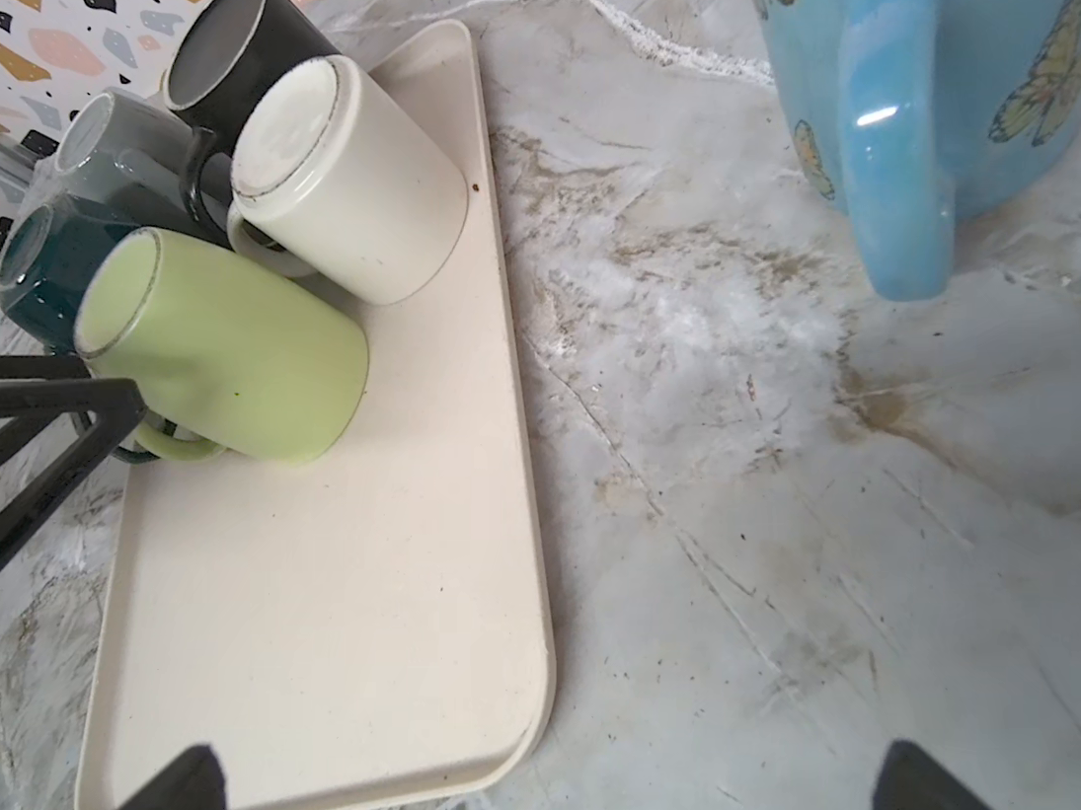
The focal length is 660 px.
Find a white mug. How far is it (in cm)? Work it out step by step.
Pixel: (345, 181)
Opposite edges: (316, 268), (385, 93)
Apparent size = √((385 - 316)² + (268 - 93)²) = 188 px
Real size ≈ 8.0 cm
Depth = focal length · real size / apparent size = 660 · 8.0 / 188 = 28.1 cm
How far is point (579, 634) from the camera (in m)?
0.235
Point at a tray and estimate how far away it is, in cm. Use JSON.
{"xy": [325, 605], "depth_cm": 29.8}
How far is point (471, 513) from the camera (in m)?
0.275
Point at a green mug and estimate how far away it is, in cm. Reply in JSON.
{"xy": [240, 353], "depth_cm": 28.4}
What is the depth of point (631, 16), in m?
0.332
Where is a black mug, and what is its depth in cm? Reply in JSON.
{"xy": [253, 37], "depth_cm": 31.3}
